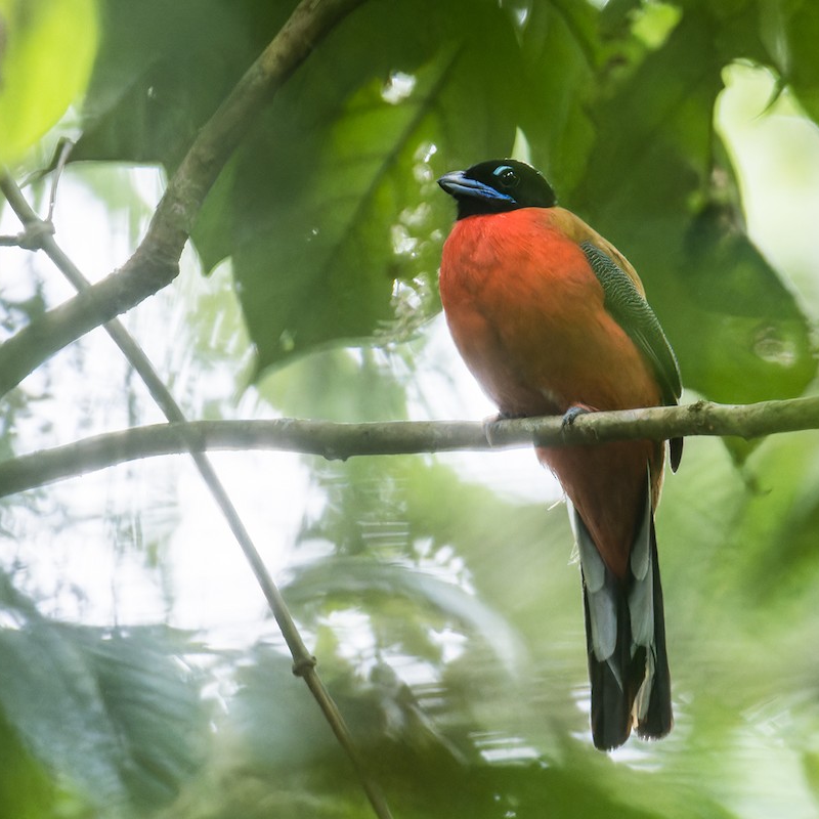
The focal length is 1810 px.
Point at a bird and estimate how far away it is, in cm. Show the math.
Position in the image: (575, 364)
Edge pixels: (507, 159), (664, 733)
Span in the image = √((664 - 507)² + (733 - 159)²) = 595 px
Real span ≈ 23.5 cm
Distance from the camera = focal length × real span / span in the image = 1810 × 23.5 / 595 = 71.5 cm
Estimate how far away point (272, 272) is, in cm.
57.3
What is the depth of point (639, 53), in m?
0.548
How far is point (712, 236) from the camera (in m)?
0.553
